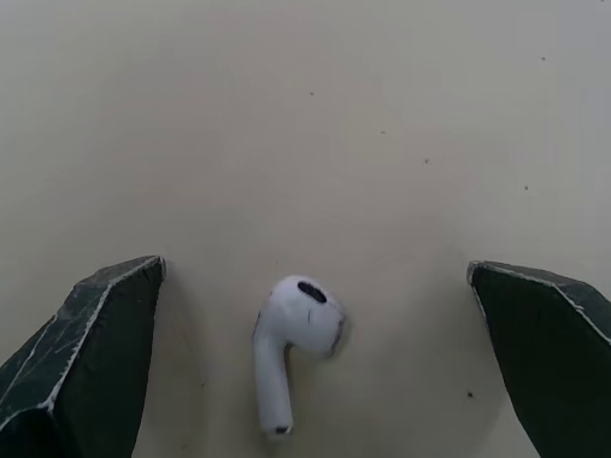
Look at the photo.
Seen from the camera, the point at x=228, y=438 lies at a depth of 9.3 cm.
The camera sees the single white stemmed earbud at x=295, y=338 at a depth of 9.6 cm.
The depth of the point at x=195, y=294 is 10.1 cm.
The point at x=140, y=347 appears at a camera distance of 8.3 cm.
The point at x=99, y=293 and the single white stemmed earbud at x=295, y=338 are 4.0 cm apart.
The distance from the camera to the point at x=304, y=410 exceeds that to the point at x=99, y=293 by 2.2 cm.
Between the point at x=304, y=410 and the point at x=140, y=347, the distance is 3.5 cm.
